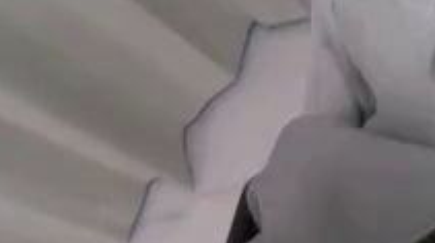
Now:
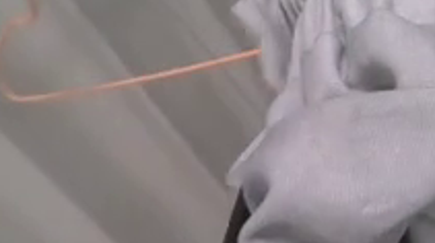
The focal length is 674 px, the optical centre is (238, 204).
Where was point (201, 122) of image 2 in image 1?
out of view
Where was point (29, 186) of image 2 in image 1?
out of view
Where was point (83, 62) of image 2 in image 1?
out of view
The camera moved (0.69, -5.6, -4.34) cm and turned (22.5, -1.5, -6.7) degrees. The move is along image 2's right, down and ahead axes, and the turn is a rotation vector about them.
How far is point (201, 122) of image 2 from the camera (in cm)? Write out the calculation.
Match in image 1: out of view, so can't triangulate
Estimated depth ≈ 121.6 cm
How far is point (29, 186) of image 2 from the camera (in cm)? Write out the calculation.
Match in image 1: out of view, so can't triangulate
Estimated depth ≈ 108.2 cm
